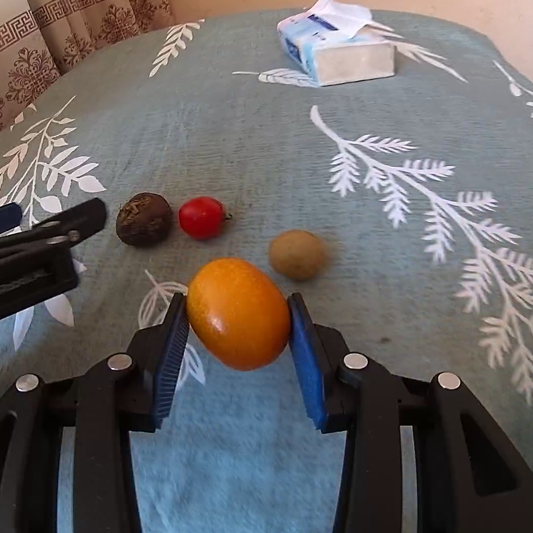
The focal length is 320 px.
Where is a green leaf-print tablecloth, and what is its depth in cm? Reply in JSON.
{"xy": [341, 132], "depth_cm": 23.5}
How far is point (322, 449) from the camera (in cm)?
10.6
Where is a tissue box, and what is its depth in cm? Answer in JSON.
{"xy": [336, 49], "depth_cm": 25.9}
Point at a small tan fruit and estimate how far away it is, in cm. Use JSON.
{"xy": [298, 254], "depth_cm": 15.3}
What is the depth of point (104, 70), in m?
0.460
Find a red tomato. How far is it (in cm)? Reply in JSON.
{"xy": [202, 216], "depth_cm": 18.4}
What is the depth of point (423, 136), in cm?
21.7
